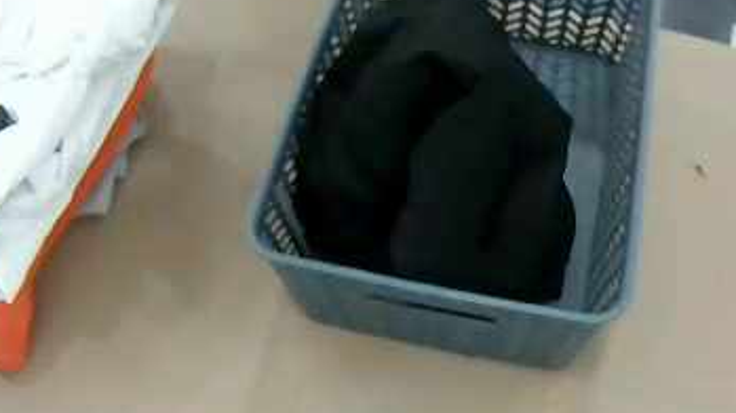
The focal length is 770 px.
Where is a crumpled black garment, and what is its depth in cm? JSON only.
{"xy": [441, 165], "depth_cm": 41.8}
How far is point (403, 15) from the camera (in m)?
0.433
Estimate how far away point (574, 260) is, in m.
0.558
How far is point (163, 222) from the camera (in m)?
0.571
